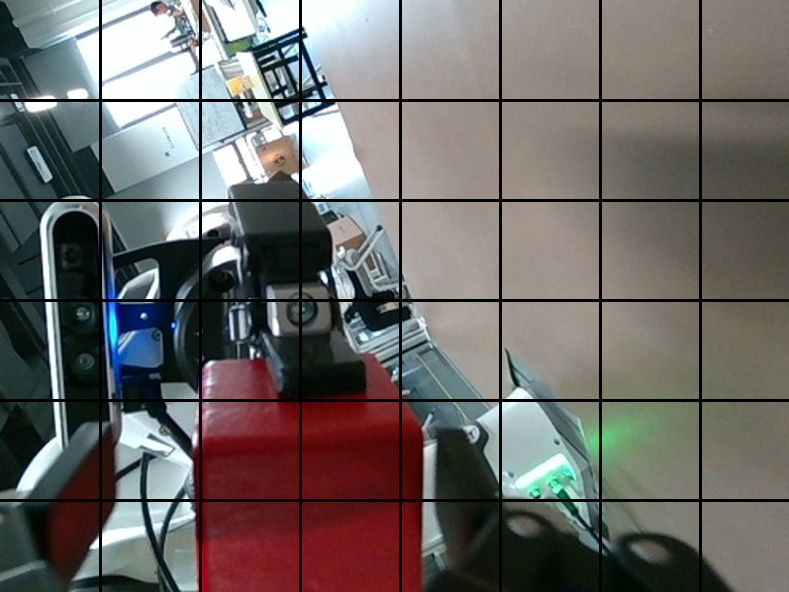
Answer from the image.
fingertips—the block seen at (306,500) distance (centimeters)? 2.7
